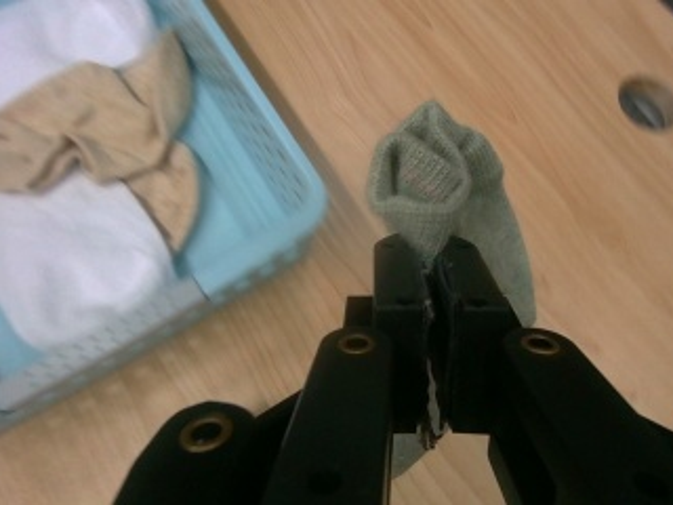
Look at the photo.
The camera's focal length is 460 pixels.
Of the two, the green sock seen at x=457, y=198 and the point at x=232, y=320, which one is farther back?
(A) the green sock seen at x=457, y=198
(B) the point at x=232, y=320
(B) the point at x=232, y=320
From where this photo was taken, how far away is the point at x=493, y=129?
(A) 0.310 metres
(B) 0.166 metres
(A) 0.310 metres
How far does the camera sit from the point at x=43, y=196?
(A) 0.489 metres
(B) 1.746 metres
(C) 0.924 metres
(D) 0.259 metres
(D) 0.259 metres
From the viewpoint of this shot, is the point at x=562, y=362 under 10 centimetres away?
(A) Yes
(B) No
(A) Yes
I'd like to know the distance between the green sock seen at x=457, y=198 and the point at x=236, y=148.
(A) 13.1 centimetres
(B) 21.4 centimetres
(B) 21.4 centimetres
